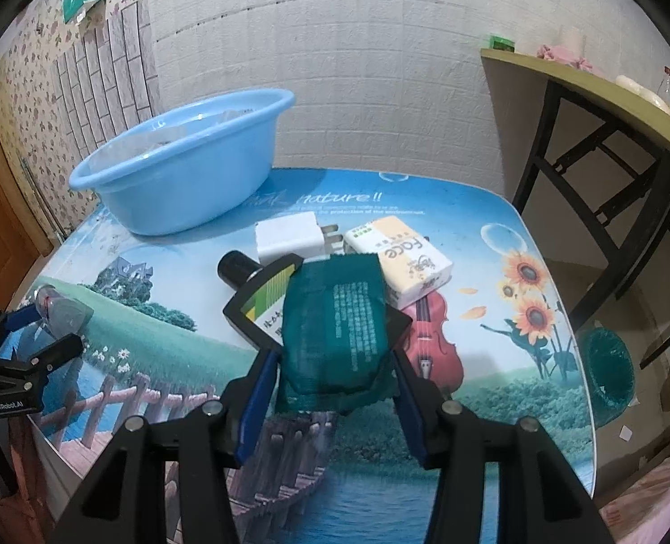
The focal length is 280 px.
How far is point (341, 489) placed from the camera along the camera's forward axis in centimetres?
9.5

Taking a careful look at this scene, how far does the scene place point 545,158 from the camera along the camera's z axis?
48.9 centimetres

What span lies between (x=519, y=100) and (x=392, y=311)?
0.751 meters

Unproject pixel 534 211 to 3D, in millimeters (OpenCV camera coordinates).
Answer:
(664, -209, 726)

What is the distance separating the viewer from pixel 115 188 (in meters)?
0.156

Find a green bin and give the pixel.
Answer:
(609,375)

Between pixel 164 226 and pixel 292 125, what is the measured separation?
0.590 m

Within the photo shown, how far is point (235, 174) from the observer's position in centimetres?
21.2

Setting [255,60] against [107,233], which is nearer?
[107,233]

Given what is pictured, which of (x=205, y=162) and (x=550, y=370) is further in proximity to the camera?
(x=205, y=162)

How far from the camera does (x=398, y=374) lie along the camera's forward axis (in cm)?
9.7

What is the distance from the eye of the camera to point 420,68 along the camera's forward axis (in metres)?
0.513

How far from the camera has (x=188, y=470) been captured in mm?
47

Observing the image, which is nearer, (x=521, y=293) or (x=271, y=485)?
(x=271, y=485)

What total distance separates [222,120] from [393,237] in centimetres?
29.7

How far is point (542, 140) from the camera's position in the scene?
466mm

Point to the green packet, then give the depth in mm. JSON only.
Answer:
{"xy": [335, 330], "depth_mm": 114}

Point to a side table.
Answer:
(604, 97)

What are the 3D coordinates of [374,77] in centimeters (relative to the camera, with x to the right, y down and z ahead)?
(9.8, -48.2, 55.1)

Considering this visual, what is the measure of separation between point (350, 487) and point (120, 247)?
0.296 metres
